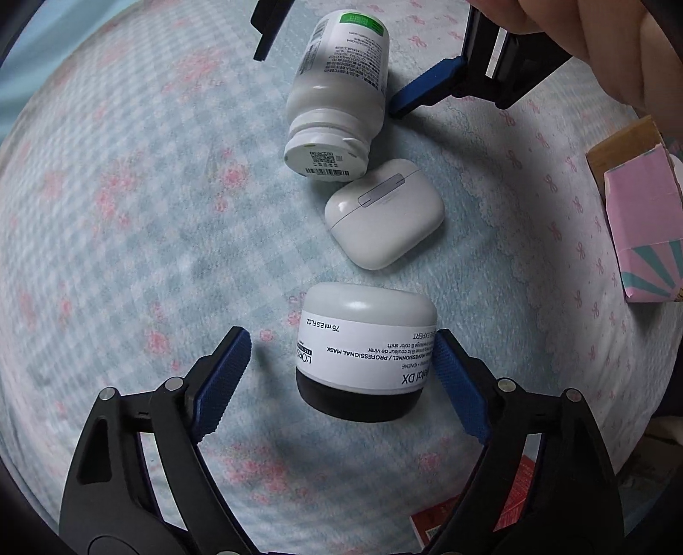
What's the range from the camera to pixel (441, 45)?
approx. 15.4 cm
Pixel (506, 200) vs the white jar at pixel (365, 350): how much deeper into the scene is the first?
approx. 6.6 cm
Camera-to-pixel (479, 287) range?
approx. 13.7 cm
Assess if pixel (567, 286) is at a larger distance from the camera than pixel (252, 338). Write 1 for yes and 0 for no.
1
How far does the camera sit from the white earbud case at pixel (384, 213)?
approx. 12.0 cm
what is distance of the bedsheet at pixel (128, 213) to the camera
approx. 12.0 cm
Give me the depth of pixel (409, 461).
approx. 12.1 cm
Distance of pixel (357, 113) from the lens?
approx. 10.1 cm
